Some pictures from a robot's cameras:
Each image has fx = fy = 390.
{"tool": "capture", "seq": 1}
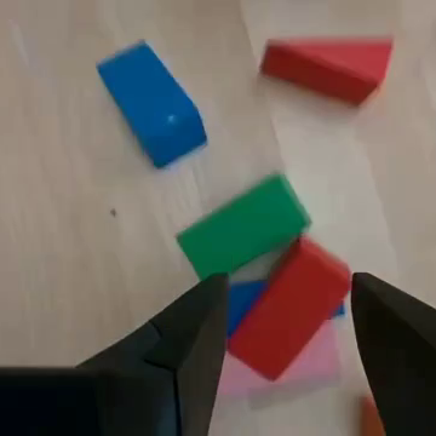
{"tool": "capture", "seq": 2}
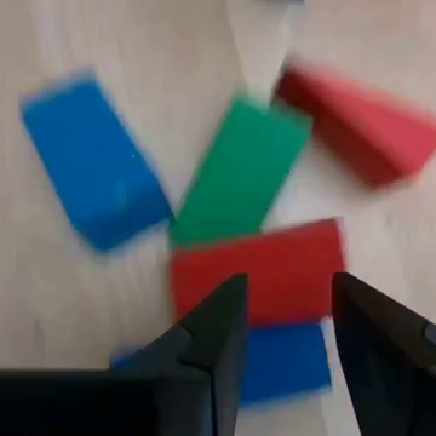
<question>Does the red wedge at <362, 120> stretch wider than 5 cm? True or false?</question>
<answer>false</answer>
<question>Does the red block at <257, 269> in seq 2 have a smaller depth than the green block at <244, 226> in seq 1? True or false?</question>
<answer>true</answer>
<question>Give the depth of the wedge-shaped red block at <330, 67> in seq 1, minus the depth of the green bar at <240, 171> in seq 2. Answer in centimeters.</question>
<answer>5.5 cm</answer>
